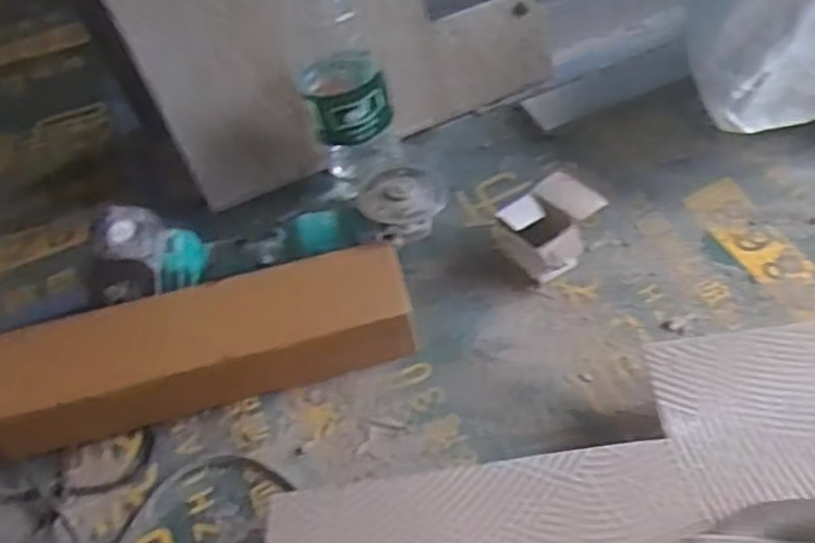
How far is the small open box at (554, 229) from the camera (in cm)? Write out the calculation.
Edges: (584, 184), (514, 263)
Real size ≈ 11.8 cm
Size in pixels = √((584 − 514)² + (263 − 184)²) = 106 px
Focal length ≈ 720 px
Distance from the camera = focal length × real size / size in pixels = 720 × 11.8 / 106 = 80.2 cm
